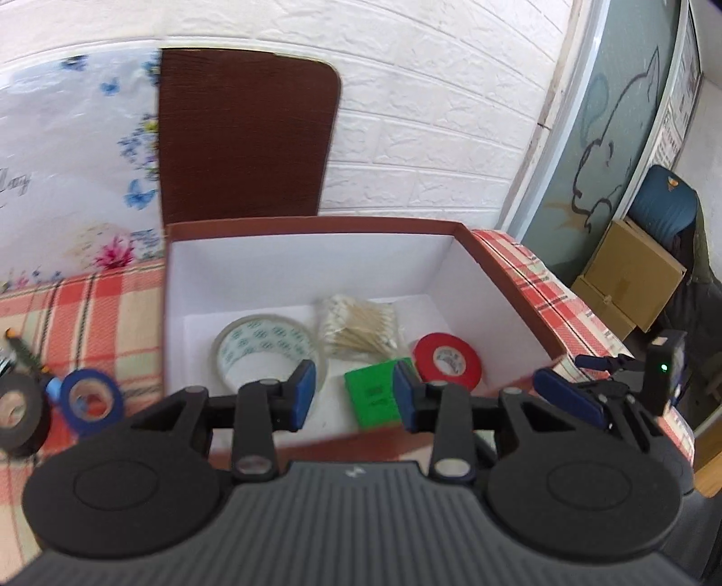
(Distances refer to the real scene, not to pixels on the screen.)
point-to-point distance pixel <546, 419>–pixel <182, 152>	36.4 cm
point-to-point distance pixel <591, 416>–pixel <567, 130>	67.6 cm
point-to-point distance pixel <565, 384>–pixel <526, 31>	58.5 cm
